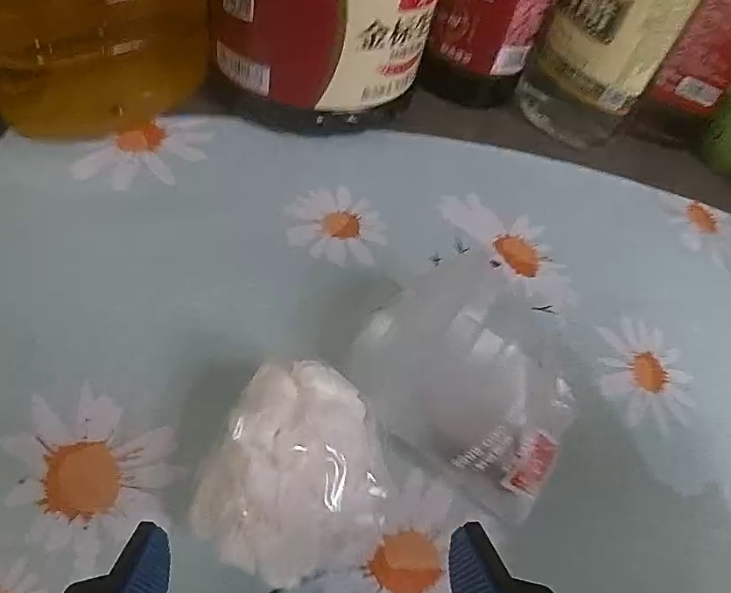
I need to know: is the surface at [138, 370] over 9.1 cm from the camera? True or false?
True.
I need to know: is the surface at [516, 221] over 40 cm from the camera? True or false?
False.
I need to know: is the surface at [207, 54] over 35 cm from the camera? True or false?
False.
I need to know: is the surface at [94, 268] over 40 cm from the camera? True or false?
False.
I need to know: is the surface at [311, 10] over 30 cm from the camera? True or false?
False.
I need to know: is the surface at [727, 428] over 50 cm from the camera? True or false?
False.
